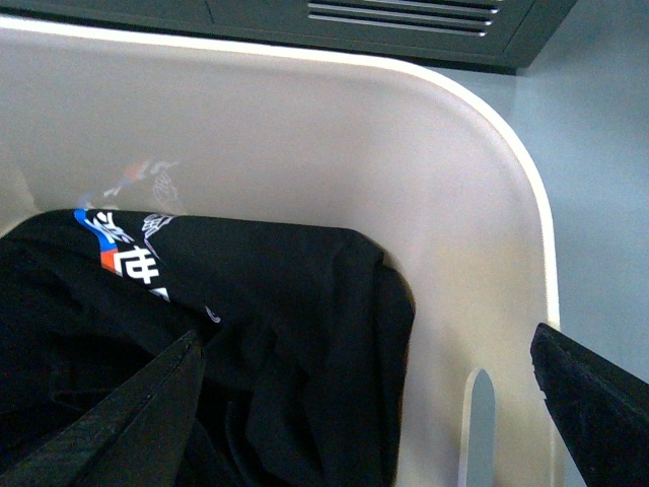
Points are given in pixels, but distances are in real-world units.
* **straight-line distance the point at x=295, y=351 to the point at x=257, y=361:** 0.044 meters.
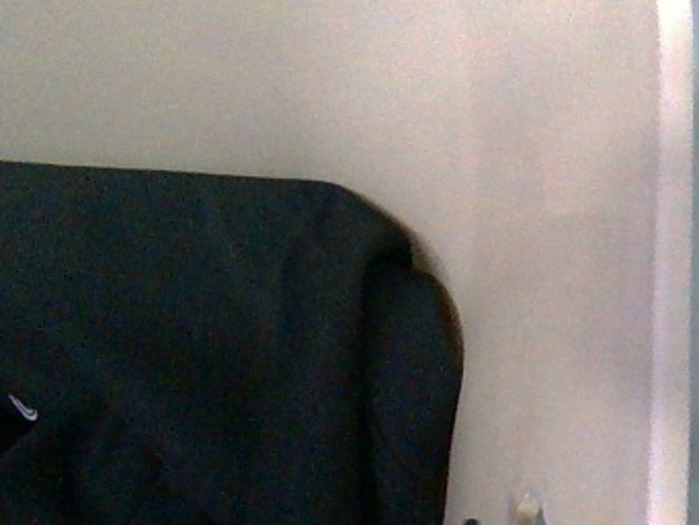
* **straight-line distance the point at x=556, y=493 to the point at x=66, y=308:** 0.158 meters.
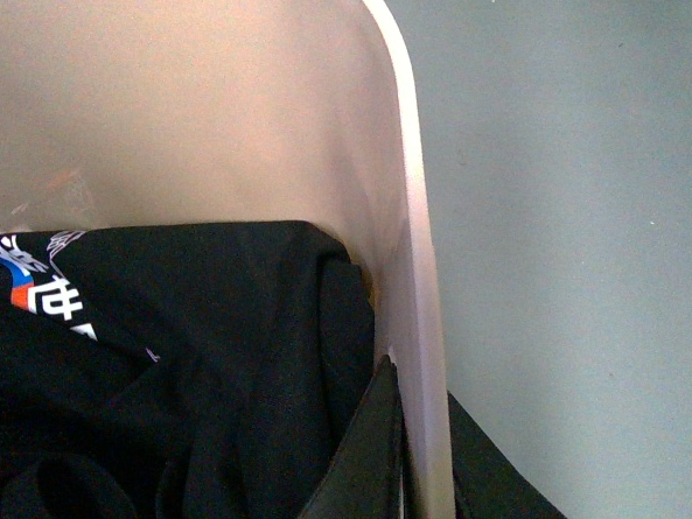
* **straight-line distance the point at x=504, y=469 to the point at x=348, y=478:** 0.023 meters.
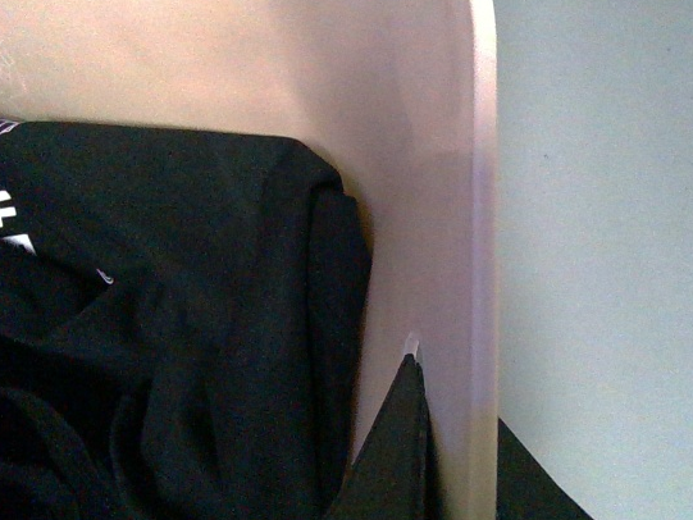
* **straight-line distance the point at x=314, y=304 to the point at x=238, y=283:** 0.038 meters.
